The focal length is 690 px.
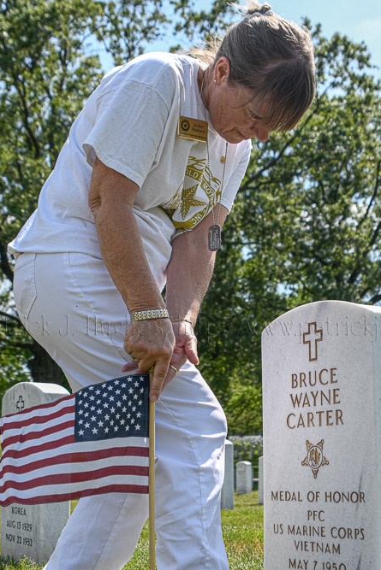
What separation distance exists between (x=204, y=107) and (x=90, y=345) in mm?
1001

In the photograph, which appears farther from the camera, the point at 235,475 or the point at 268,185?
the point at 235,475

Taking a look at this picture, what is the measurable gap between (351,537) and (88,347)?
1318mm

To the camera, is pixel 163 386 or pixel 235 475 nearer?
pixel 163 386

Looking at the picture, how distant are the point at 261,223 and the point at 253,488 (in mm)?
10525

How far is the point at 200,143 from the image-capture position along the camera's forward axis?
2.71 metres

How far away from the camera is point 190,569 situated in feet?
7.59

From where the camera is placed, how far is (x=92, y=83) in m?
18.5

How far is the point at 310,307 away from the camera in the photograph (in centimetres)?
316

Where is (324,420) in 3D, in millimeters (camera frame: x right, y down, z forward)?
(591, 598, 2988)

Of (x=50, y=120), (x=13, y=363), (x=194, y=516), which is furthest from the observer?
(x=13, y=363)

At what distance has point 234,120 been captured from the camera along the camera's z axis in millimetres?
2630

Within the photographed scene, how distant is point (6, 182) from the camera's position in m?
17.5

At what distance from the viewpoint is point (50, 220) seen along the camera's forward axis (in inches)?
105

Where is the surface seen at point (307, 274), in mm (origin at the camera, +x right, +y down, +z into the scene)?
(3405, -294, 19986)

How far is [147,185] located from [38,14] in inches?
637

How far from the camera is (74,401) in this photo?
8.30 feet

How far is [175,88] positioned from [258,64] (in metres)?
0.31

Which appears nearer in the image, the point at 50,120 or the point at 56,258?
the point at 56,258

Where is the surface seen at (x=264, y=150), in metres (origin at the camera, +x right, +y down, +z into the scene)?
(2.08, -3.78, 19.68)

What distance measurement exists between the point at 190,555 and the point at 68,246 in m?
1.18

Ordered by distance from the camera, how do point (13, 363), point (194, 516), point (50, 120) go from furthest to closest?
point (13, 363) > point (50, 120) > point (194, 516)

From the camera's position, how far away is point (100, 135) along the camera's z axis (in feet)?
7.96
